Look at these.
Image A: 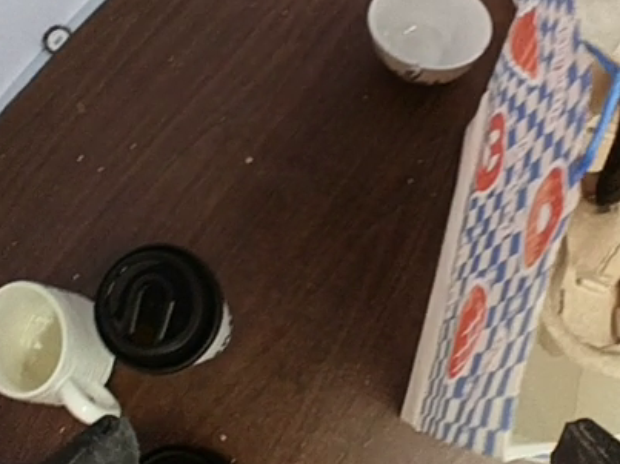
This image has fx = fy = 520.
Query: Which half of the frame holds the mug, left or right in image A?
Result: left
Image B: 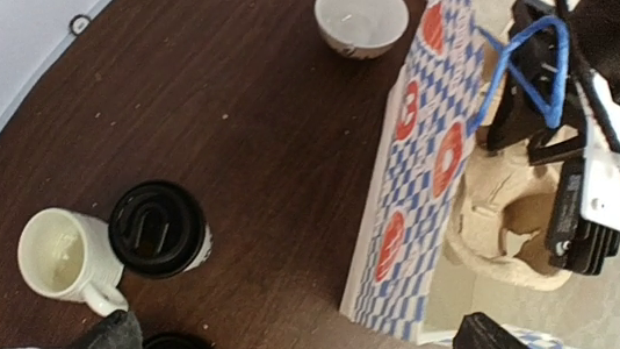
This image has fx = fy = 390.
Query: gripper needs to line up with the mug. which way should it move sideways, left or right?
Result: left
